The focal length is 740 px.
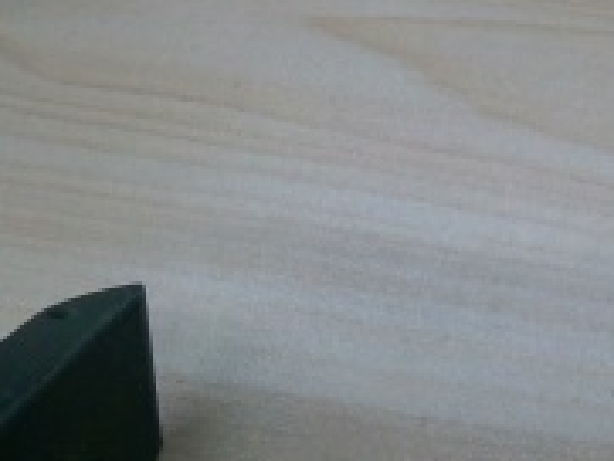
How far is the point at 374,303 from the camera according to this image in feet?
0.30

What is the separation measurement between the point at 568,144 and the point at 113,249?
2.51 inches

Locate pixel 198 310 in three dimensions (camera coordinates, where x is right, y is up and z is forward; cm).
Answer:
(-1.3, -1.0, 9.5)

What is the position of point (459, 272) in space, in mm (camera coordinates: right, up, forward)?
(20, -5, 93)

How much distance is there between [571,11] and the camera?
116mm

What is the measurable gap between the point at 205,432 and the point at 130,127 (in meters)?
0.05

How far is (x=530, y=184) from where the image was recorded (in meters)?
0.10

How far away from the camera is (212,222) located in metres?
0.10

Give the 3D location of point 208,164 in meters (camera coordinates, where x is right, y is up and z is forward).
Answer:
(-0.013, 0.009, 0.107)

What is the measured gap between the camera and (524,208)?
0.319 feet

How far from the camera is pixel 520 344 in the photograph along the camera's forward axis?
0.285 ft

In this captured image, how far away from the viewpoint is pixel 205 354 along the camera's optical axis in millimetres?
91

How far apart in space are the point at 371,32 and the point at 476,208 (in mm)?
37

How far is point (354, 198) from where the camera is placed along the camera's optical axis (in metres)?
0.10

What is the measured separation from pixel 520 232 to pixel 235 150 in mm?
42

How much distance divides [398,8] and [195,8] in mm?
33

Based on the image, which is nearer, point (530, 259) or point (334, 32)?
point (530, 259)

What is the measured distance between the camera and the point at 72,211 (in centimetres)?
10.5

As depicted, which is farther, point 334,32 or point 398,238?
point 334,32

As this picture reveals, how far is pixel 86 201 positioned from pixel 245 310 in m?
0.03
